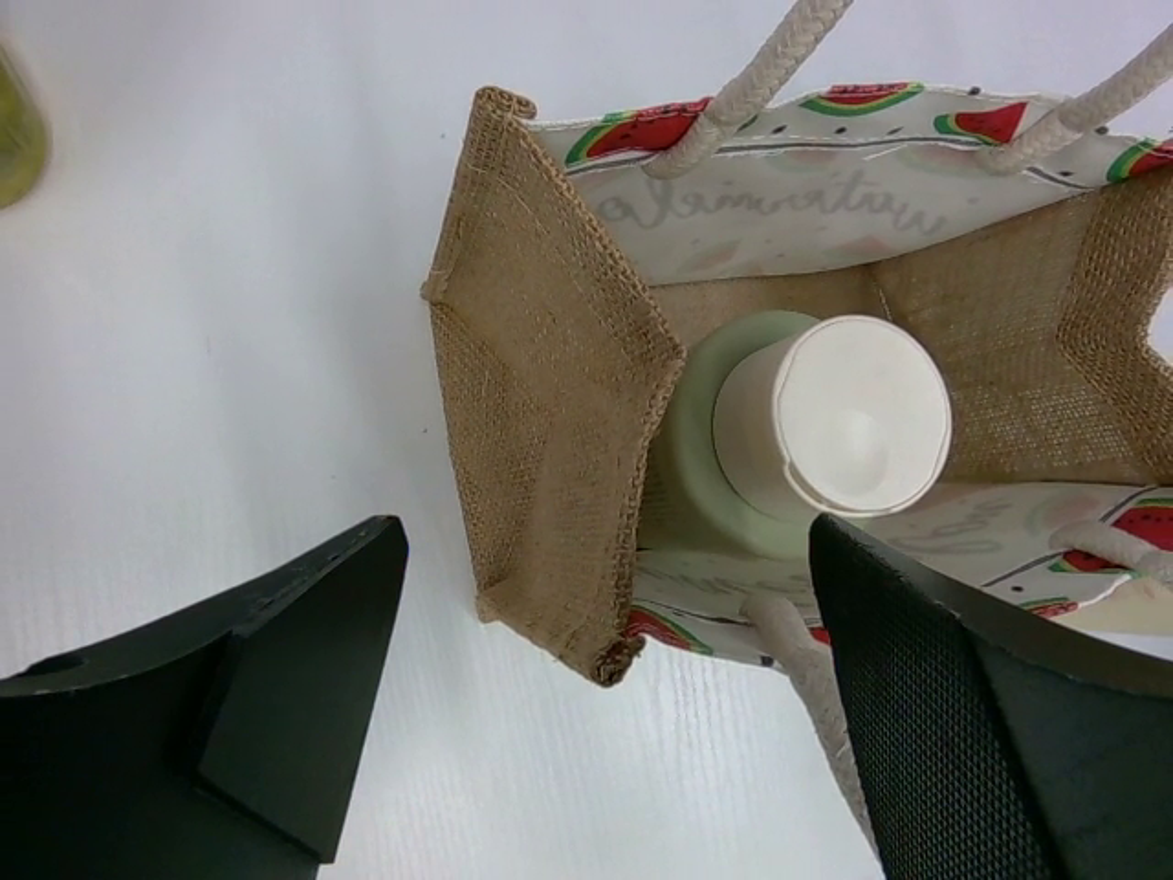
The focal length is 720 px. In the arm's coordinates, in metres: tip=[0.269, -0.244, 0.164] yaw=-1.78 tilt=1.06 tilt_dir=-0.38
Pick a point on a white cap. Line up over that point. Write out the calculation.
White cap: at (833, 420)
Where the gripper would land: (600, 533)
Offset right in the image: about 0.053 m
Offset up in the image: about 0.026 m
Image right, in the arm's axes = (cos(yaw), sin(yaw)) = (cos(-1.78), sin(-1.78)) = (-0.208, -0.978)
Image up, in the arm's axes = (-sin(yaw), cos(yaw)) = (0.978, -0.208)
Move = offset right * image right + offset up * image up = 0.053 * (-0.208, -0.978) + 0.026 * (0.978, -0.208) = (0.014, -0.057) m
New position = tip + move = (0.269, -0.244) + (0.014, -0.057) = (0.283, -0.301) m
Length of the move = sqrt(0.014^2 + (-0.057)^2) = 0.059 m
Already lined up (within 0.02 m)? 0.059 >= 0.02, so no
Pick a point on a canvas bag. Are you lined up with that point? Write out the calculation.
Canvas bag: at (559, 349)
Where the gripper would land: (600, 533)
Offset right in the image: about 0.003 m
Offset up in the image: about 0.056 m
Image right, in the arm's axes = (cos(yaw), sin(yaw)) = (cos(-1.78), sin(-1.78)) = (-0.208, -0.978)
Image up, in the arm's axes = (-sin(yaw), cos(yaw)) = (0.978, -0.208)
Move = offset right * image right + offset up * image up = 0.003 * (-0.208, -0.978) + 0.056 * (0.978, -0.208) = (0.054, -0.015) m
New position = tip + move = (0.269, -0.244) + (0.054, -0.015) = (0.323, -0.259) m
Length of the move = sqrt(0.054^2 + (-0.015)^2) = 0.056 m
Lined up (within 0.02 m)? 0.056 >= 0.02, so no
